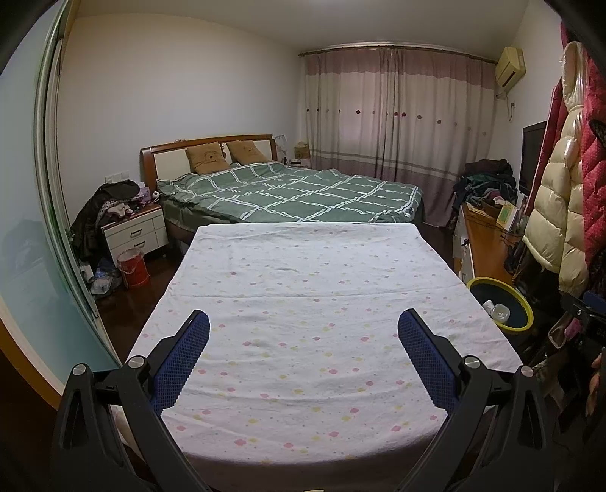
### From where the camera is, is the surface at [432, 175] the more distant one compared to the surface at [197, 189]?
Yes.

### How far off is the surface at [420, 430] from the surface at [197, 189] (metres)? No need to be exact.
2.1 metres.

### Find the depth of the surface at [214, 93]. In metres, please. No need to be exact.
2.2 metres.

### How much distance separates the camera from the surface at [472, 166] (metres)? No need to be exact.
2.0 metres.

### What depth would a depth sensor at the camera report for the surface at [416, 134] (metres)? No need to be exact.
2.6 metres.

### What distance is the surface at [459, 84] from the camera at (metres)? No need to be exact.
1.9 metres.

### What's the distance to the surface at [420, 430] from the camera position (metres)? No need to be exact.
0.2 metres.

